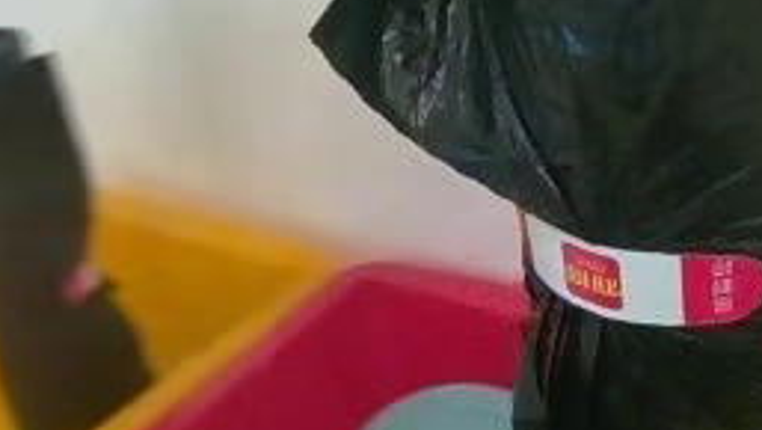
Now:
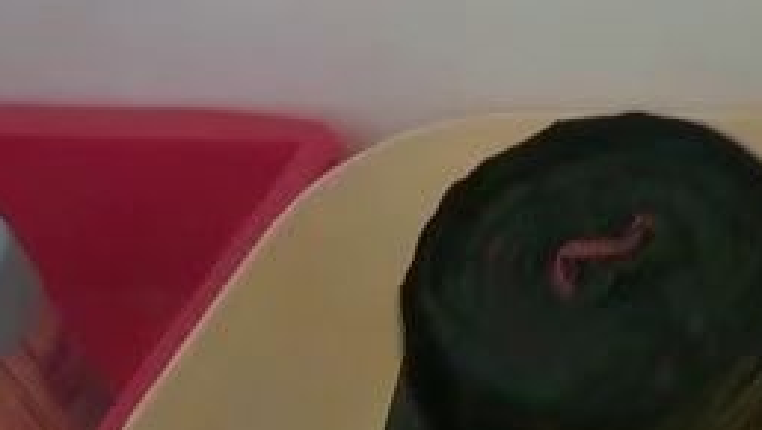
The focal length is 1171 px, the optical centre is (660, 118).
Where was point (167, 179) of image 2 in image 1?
hidden
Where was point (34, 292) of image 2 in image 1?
out of view
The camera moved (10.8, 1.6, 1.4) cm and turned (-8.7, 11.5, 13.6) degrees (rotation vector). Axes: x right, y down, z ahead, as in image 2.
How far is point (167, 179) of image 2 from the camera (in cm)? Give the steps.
Same point in image 1: hidden, so can't triangulate
Estimated depth ≈ 36.3 cm
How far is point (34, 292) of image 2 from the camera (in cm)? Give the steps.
Same point in image 1: out of view, so can't triangulate
Estimated depth ≈ 29.6 cm
